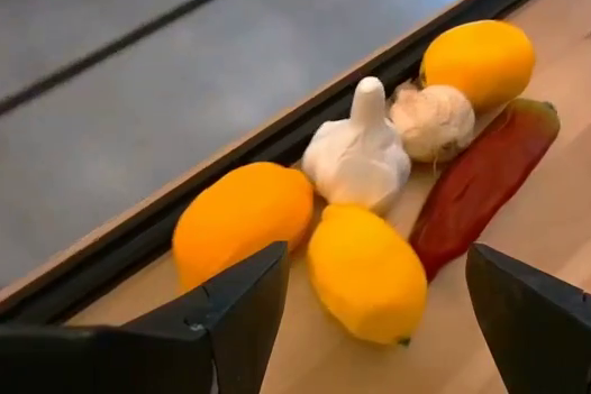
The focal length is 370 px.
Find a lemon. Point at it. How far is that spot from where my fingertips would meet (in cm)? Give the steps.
Where the fingertips would meet: pixel (369, 259), depth: about 11.0 cm
Lemon: pixel (365, 274), depth: about 15.3 cm
Forward = object depth - fingertip depth = 15.3 - 11.0 = 4.3 cm
Right of the fingertips: about 0.2 cm
Down from the fingertips: about 1.4 cm
Straight-line distance = sqrt(forward^2 + right^2 + down^2) = sqrt(4.3^2 + 0.2^2 + 1.4^2) = 4.5 cm
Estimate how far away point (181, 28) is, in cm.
137.0
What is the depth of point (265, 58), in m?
1.33
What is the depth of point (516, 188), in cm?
18.7
